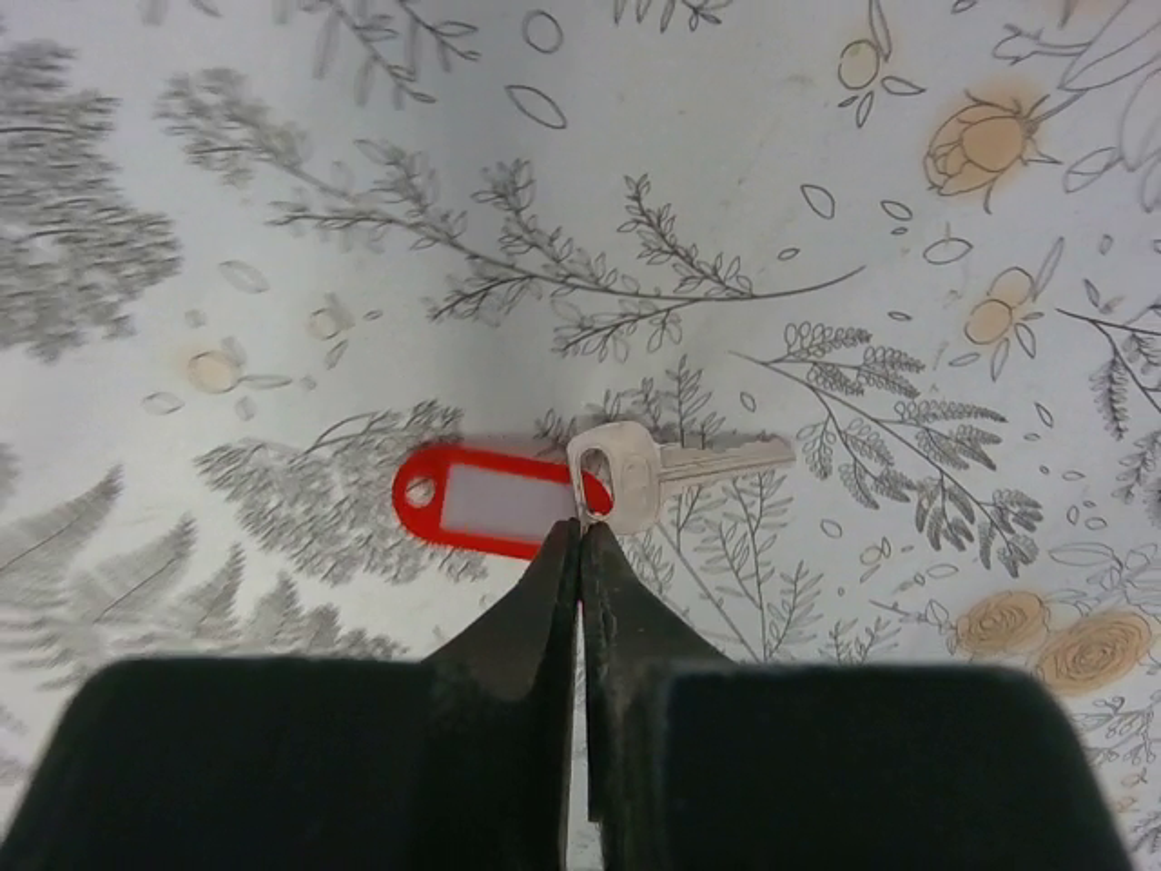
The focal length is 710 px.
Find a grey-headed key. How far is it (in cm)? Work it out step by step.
Pixel: (650, 472)
Edge pixels: (573, 488), (790, 444)
Size in pixels = sqrt((790 - 573)^2 + (488 - 444)^2) = 221 px
Real size: about 5.2 cm
Depth = focal length * real size / size in pixels = 710 * 5.2 / 221 = 16.7 cm
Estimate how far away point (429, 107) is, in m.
0.12
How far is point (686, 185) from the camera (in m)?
0.13
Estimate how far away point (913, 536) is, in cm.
18.7
